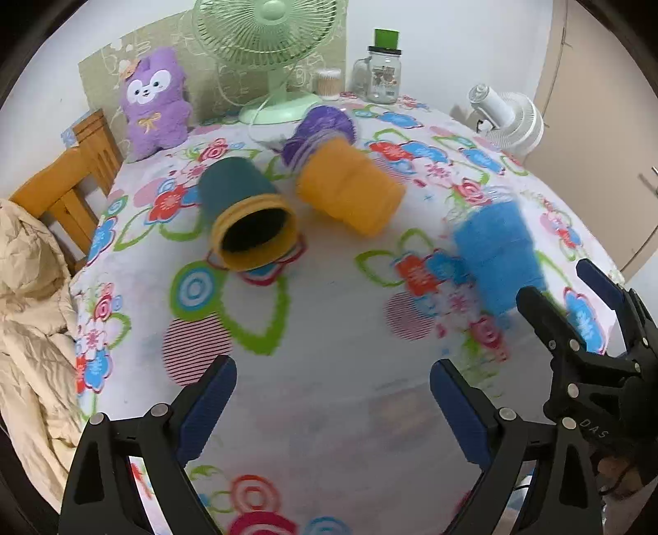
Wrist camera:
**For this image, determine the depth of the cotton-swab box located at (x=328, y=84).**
422mm.

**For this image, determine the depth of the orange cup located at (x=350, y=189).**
178mm.

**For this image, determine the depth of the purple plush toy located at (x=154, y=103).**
271mm.

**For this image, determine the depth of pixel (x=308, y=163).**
178mm.

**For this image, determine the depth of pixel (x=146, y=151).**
332mm.

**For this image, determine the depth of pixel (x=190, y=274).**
194mm.

